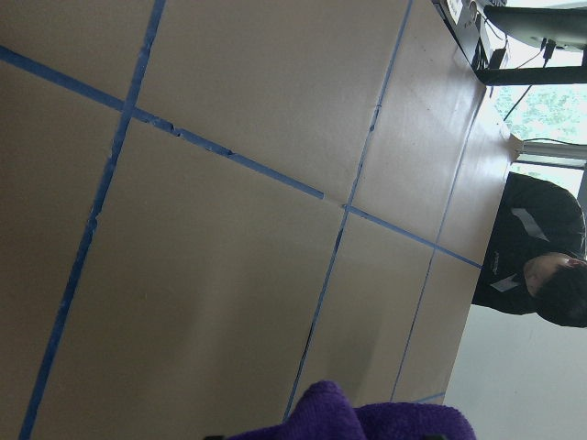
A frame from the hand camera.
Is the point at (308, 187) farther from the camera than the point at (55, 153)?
yes
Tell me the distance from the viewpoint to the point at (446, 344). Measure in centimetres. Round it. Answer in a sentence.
Relative to the camera, the point at (446, 344) sits at a depth of 121 cm.
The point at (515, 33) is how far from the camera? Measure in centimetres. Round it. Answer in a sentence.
The image puts the point at (515, 33) at a depth of 96 cm.
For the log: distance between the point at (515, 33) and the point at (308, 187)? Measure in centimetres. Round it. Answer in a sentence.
The distance of the point at (515, 33) from the point at (308, 187) is about 70 cm.
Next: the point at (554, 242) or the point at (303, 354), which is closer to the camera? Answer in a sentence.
In this photo, of the point at (554, 242) and the point at (303, 354), the one closer to the camera is the point at (303, 354).
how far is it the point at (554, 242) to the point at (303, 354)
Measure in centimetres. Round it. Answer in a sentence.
The actual distance between the point at (554, 242) and the point at (303, 354) is close to 121 cm.
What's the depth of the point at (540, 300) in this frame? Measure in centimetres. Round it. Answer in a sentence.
From the lens, the point at (540, 300) is about 141 cm away.
